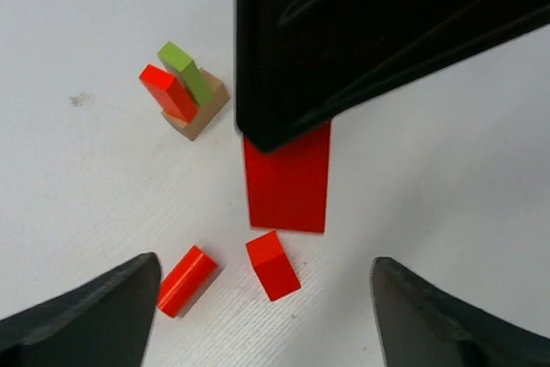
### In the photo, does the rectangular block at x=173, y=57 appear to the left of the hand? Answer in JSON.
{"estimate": true}

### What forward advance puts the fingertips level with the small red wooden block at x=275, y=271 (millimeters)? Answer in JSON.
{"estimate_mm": 87}

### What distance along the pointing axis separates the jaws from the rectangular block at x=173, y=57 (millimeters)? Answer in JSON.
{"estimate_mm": 193}

